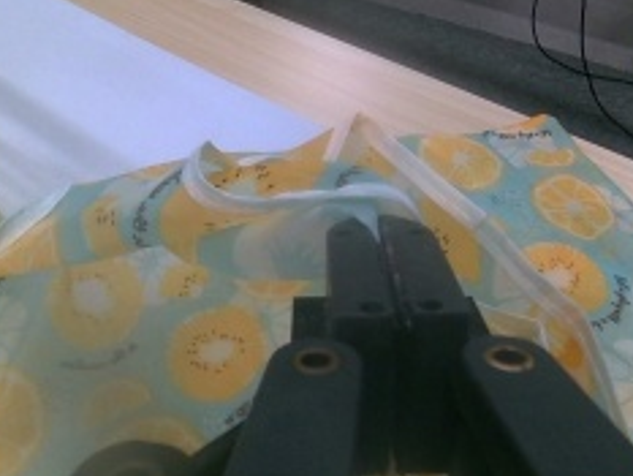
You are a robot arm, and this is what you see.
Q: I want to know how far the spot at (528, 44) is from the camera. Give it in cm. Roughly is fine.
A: 143
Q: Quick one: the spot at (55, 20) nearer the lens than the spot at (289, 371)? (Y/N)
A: N
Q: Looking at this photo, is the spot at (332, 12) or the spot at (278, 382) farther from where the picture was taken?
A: spot at (332, 12)
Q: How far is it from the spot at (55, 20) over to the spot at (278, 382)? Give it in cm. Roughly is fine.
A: 48
